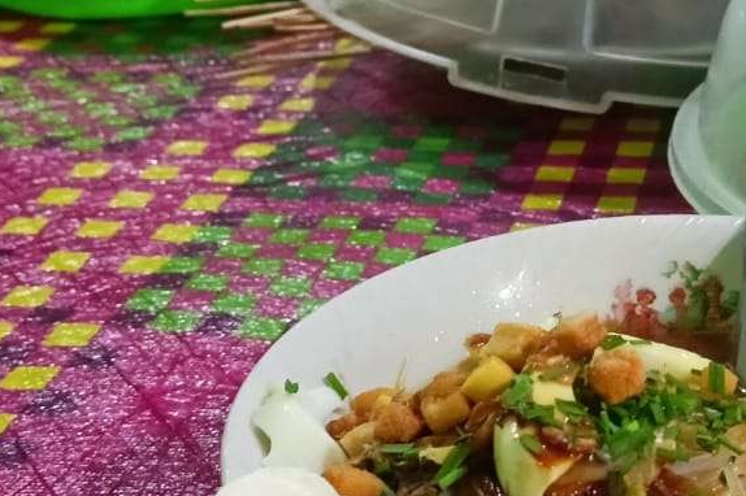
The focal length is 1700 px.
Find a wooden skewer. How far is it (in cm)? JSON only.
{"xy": [285, 61], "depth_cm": 72.5}
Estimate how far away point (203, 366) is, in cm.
48.5
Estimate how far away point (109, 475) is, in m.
0.439
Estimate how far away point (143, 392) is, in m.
0.474
